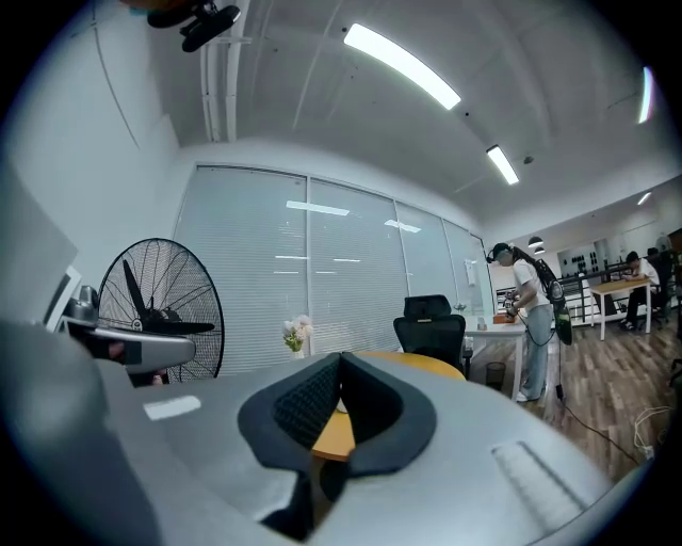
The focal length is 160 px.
The 3D distance between the surface at (x=336, y=204) and the surface at (x=250, y=176) comes to 2.8 feet.
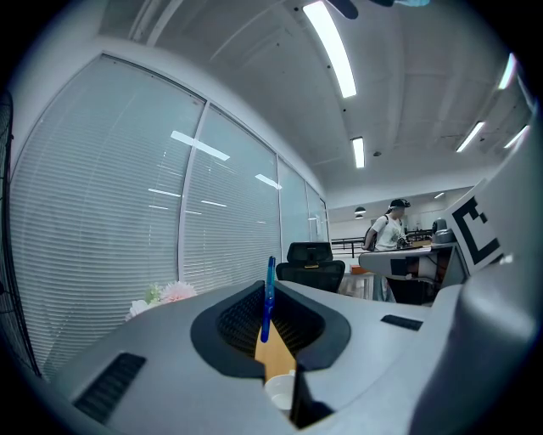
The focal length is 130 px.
The 3D distance between the surface at (x=299, y=149) and the surface at (x=291, y=140) comes to 1.2 feet.
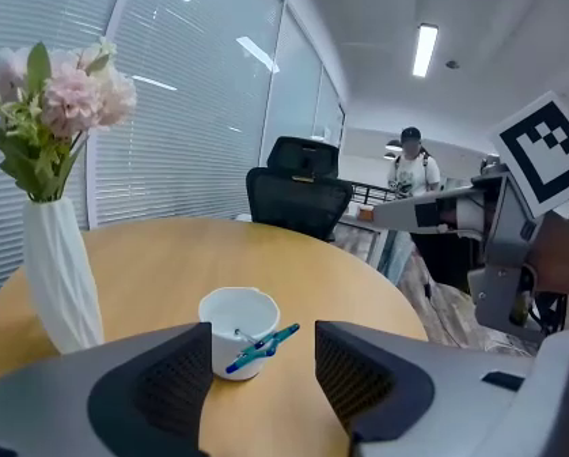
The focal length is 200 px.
The 3D distance between the surface at (x=424, y=302) and the surface at (x=296, y=405) comes to 7.7 feet.
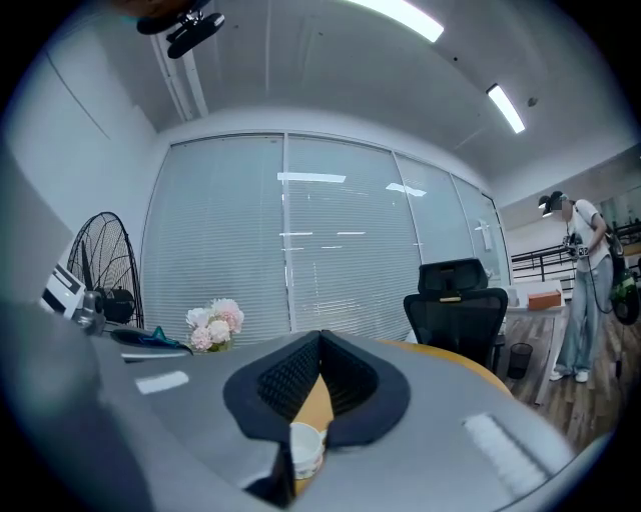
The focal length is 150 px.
The 3D distance between the surface at (x=419, y=282) and the surface at (x=208, y=244) comes to 4.2 feet.
